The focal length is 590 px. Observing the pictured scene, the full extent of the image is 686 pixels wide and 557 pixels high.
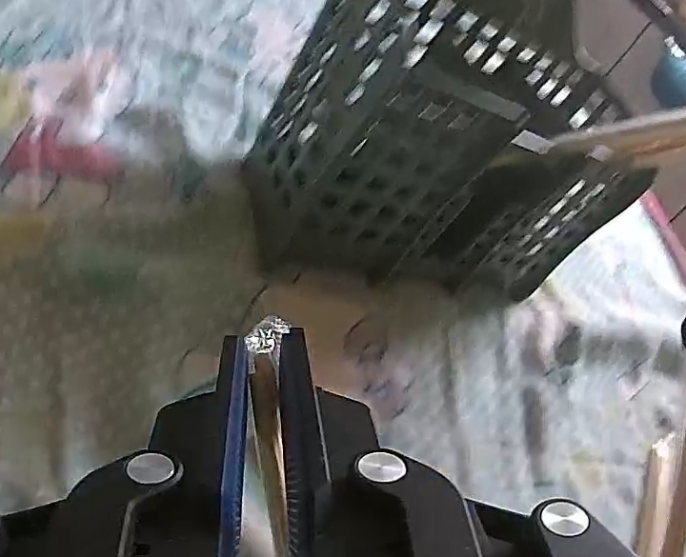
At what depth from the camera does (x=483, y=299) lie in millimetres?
310

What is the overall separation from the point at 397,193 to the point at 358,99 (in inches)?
1.90

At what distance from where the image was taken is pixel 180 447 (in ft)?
0.283

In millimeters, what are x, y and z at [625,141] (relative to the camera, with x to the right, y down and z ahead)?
(117, -52, 217)

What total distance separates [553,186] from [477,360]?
90 millimetres

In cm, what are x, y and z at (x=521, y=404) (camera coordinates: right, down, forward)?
(9.0, 6.3, 28.2)

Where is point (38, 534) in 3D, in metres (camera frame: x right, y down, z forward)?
(-0.040, 0.036, 0.067)

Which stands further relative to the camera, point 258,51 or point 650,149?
point 258,51

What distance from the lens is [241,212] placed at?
25.1 cm

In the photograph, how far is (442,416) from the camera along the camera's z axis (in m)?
0.248

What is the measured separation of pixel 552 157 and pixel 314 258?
0.368ft

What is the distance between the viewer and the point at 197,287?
0.707 ft

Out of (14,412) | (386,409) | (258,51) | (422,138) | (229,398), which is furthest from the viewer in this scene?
(258,51)

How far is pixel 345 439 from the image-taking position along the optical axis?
9.1cm

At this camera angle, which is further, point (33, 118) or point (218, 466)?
point (33, 118)

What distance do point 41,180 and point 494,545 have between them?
200 millimetres

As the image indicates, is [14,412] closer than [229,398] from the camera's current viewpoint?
No

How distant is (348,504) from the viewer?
0.258ft

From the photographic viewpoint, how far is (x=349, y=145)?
0.661 ft

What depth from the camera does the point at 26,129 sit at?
0.211 metres

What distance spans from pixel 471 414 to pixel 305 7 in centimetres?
32.7

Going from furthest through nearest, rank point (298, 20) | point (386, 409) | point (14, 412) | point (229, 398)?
point (298, 20) → point (386, 409) → point (14, 412) → point (229, 398)
